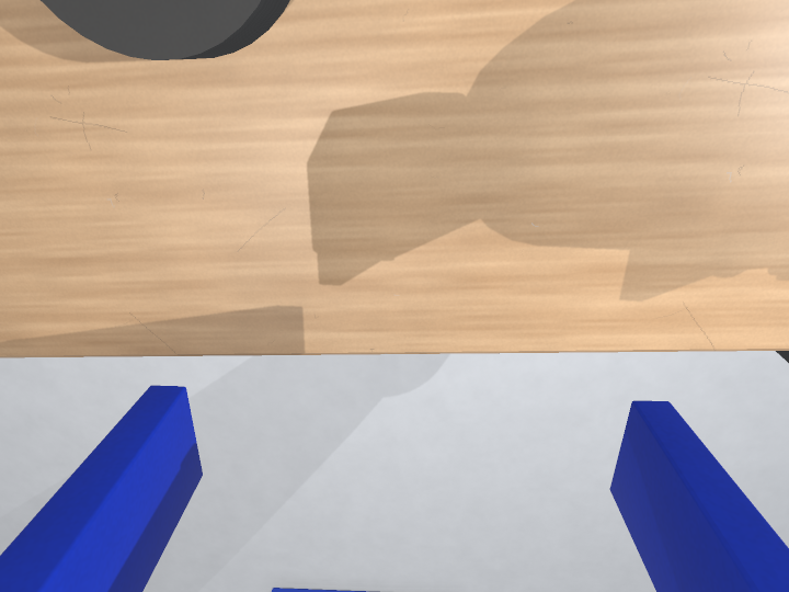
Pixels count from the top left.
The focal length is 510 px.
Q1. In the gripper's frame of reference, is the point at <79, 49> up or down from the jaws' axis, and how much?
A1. 6.6 centimetres up.

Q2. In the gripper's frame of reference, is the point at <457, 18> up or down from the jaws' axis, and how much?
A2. 7.3 centimetres up.

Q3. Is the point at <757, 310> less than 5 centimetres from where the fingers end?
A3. No.

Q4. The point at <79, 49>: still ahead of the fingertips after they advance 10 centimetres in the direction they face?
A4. No.

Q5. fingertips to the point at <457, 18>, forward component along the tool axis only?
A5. Approx. 6.1 centimetres.

